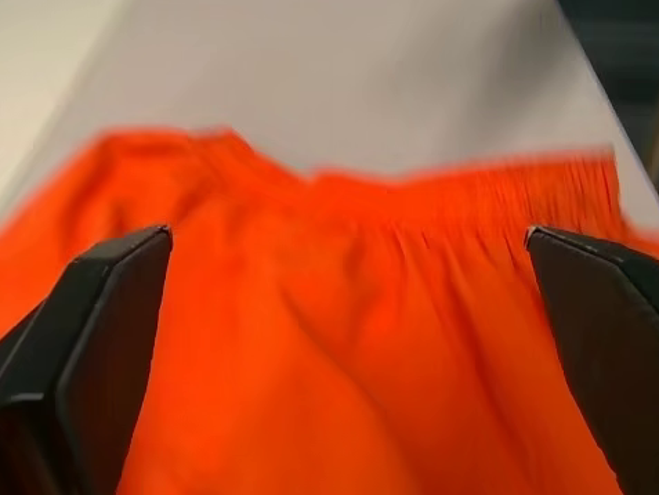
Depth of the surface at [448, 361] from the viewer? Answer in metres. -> approx. 0.206 meters
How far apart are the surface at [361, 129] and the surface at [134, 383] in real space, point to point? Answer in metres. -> approx. 0.269 meters
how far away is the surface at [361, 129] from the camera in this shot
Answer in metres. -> approx. 0.331 meters
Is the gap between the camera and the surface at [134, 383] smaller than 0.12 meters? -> yes
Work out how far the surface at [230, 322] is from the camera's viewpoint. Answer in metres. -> approx. 0.223 meters
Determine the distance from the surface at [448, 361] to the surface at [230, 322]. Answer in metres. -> approx. 0.086 meters
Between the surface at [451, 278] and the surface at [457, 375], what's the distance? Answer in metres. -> approx. 0.042 meters
